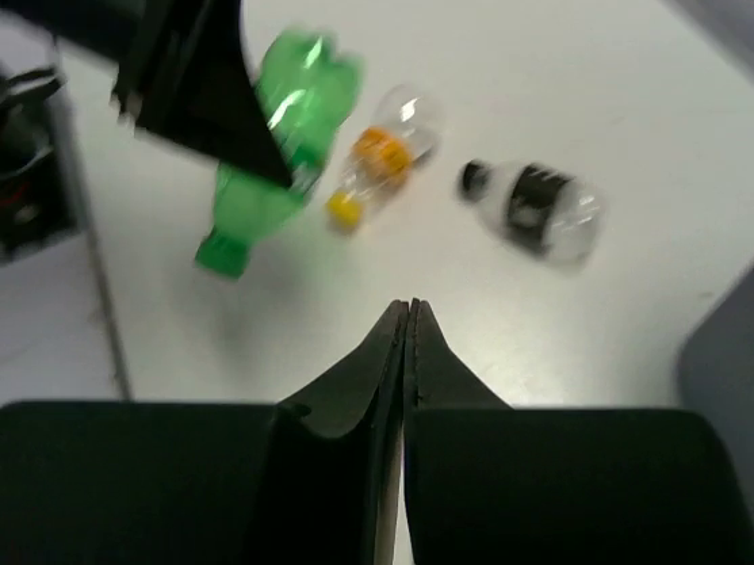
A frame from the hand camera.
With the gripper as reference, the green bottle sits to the left.
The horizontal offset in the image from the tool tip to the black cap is 4.6 cm to the right.
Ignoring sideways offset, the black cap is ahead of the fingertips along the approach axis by 30.5 cm.
